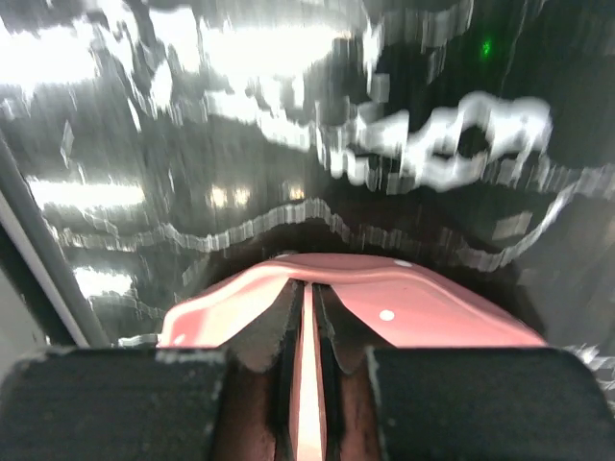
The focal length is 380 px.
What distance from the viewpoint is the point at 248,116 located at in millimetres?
128

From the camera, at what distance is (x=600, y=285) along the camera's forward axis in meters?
0.139

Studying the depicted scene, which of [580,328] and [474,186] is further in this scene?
[580,328]

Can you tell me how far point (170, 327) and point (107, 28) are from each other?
11.5 cm

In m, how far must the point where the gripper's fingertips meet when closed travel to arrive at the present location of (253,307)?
0.027

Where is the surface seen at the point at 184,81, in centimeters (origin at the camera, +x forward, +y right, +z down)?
(12.5, -4.2, -5.1)

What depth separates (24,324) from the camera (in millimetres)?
225

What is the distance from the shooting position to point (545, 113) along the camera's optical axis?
110 mm

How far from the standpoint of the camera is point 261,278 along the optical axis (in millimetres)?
144

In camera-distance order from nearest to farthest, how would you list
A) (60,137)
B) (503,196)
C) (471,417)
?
(471,417) < (503,196) < (60,137)

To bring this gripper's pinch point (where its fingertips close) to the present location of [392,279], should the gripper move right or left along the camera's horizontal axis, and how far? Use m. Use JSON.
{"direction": "right", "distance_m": 0.031}

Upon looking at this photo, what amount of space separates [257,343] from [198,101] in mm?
87

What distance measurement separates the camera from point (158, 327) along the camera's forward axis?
20.4 centimetres

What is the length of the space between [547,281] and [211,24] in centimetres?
14.8

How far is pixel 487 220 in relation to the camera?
133 millimetres

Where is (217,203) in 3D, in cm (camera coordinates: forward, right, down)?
(15.0, -3.7, -1.3)

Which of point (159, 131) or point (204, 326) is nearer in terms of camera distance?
point (159, 131)

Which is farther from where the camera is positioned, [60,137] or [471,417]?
[60,137]

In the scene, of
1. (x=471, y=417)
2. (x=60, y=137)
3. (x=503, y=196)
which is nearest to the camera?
(x=471, y=417)

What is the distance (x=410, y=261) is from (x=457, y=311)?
1.00 inches

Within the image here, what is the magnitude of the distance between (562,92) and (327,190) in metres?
0.077

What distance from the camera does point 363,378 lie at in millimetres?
32

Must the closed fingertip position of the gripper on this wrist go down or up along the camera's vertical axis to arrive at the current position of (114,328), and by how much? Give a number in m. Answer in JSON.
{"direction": "down", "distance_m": 0.035}

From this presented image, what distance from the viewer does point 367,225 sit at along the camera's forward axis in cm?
14.3

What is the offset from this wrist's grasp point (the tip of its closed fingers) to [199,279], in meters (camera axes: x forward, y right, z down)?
(0.028, -0.051, 0.002)

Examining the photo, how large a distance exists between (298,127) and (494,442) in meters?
0.112

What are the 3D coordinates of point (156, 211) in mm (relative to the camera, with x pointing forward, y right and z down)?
(159, -66, -10)
